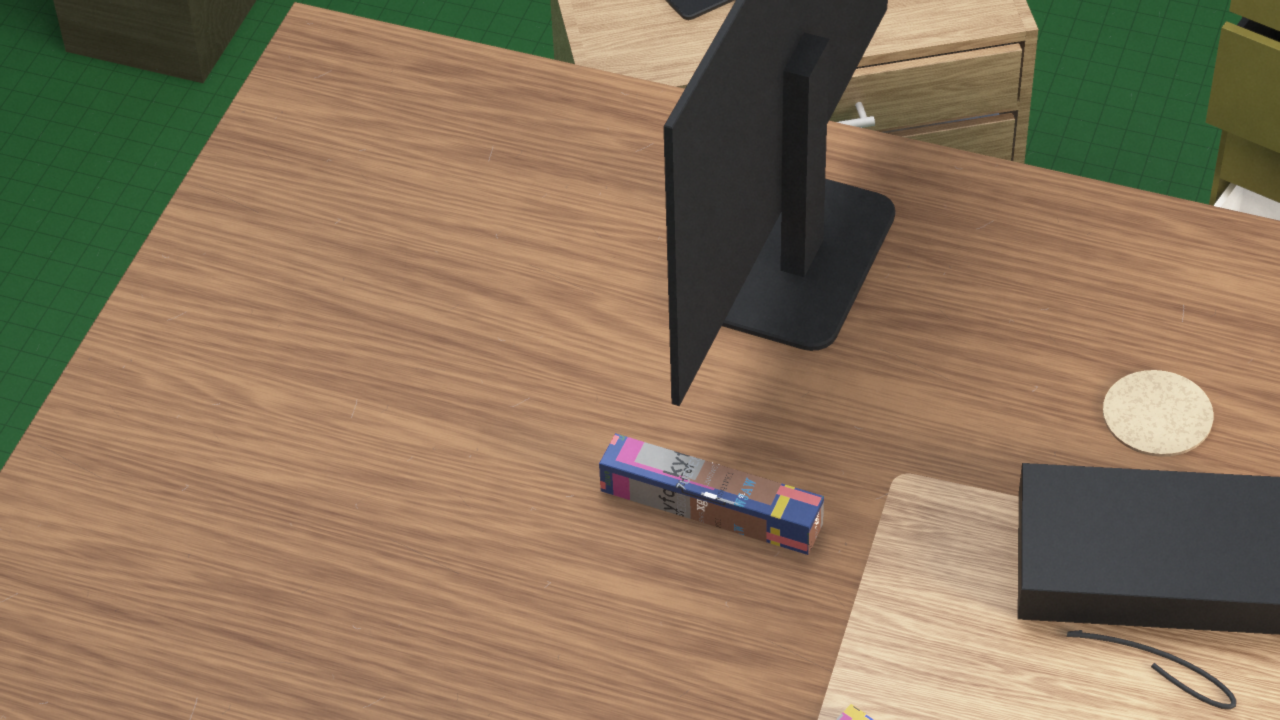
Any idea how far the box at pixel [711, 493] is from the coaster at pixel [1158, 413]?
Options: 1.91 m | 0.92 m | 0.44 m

0.44 m

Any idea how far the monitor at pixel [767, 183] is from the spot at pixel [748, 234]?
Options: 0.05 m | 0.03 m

0.05 m

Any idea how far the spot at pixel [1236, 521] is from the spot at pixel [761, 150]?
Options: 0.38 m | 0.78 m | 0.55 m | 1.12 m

0.55 m

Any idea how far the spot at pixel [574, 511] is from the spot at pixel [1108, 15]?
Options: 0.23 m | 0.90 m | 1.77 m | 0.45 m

1.77 m

